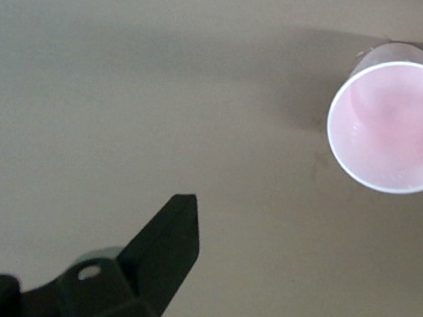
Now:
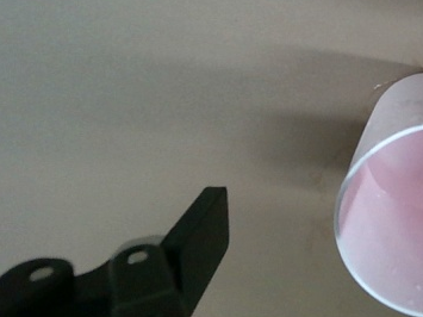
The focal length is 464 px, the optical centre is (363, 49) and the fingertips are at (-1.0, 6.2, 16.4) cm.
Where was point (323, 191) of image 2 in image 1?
[323, 131]
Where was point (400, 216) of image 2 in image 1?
[375, 142]
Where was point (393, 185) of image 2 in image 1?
[366, 116]
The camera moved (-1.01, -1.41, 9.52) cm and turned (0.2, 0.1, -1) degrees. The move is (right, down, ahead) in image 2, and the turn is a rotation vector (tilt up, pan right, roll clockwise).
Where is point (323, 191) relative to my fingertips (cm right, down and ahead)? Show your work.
Same point in image 1: (323, 131)
Lens distortion: small
With the camera's turn undone = (323, 131) rotated by (-0.2, -0.1, 1) degrees = (321, 132)
Parallax in y = 132 − 191 = -59 px
Pixels from centre = 132 − 49 = 83 px
Depth = (focal length × move down − pixels from centre × move ahead) / parallax = (464 × (-1.41) − 83 × 9.52) / (-59) = (-654.24 − 790.16) / (-59) = -1444.4 / (-59) = 24.5 cm
Right of the camera = (x − centre x) × depth / focal length = (323 − 363) × 24.5 / 464 = -2.1 cm
Down from the camera = (y − centre y) × depth / focal length = (191 − 49) × 24.5 / 464 = 7.5 cm
Offset = (right, down, depth) − fingertips = (-2.1, 7.5, 24.5) − (-1.0, 6.2, 16.4) = (-1.1, 1.3, 8.1) cm
Between the fingers? no
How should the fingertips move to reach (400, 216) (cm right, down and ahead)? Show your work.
Same point in image 1: (375, 142)
Lens distortion: small
With the camera's turn undone = (375, 142) rotated by (-0.2, -0.1, 1) degrees = (373, 144)
Parallax in y = 144 − 216 = -72 px
Pixels from centre = 144 − 49 = 95 px
Depth = (focal length × move down − pixels from centre × move ahead) / parallax = (464 × (-1.41) − 95 × 9.52) / (-72) = (-654.24 − 904.4) / (-72) = -1558.64 / (-72) = 21.6 cm
Right of the camera = (x − centre x) × depth / focal length = (400 − 363) × 21.6 / 464 = 1.7 cm
Down from the camera = (y − centre y) × depth / focal length = (216 − 49) × 21.6 / 464 = 7.8 cm
Offset = (right, down, depth) − fingertips = (1.7, 7.8, 21.6) − (-1.0, 6.2, 16.4) = (2.7, 1.6, 5.2) cm
Between the fingers? no
